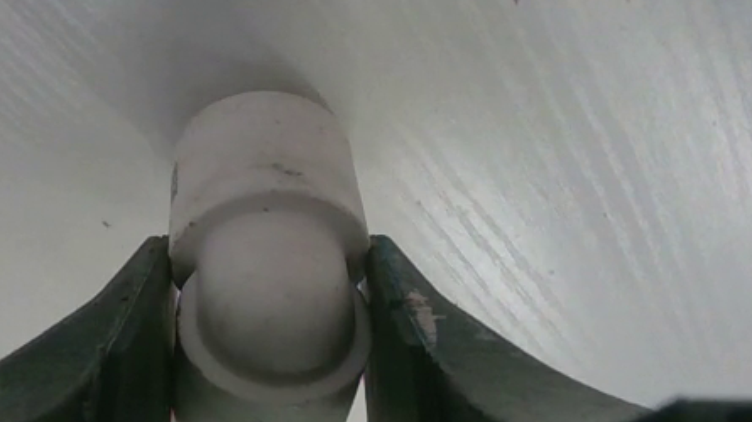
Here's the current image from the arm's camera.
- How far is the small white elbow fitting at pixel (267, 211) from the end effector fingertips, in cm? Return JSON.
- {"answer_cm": 2.7}
